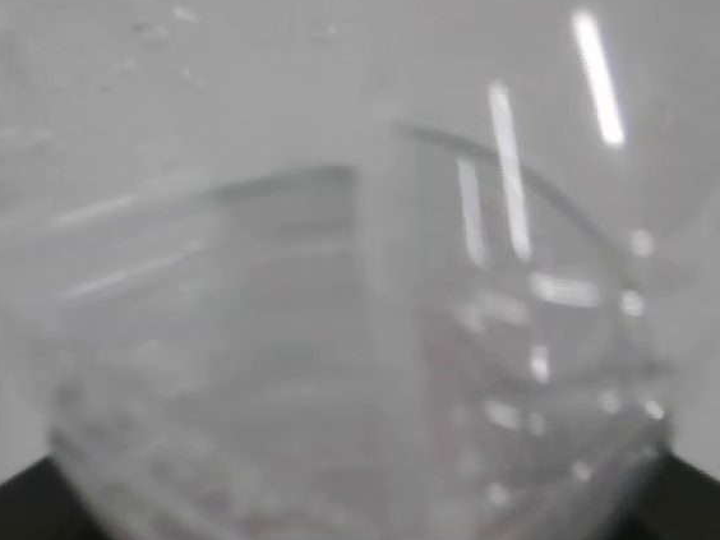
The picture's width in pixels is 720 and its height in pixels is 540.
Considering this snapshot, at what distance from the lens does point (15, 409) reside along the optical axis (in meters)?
0.458

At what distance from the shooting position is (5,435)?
1.492 ft

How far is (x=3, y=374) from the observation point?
0.465m

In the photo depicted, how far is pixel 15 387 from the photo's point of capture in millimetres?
461

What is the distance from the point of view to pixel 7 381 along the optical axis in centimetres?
46.4
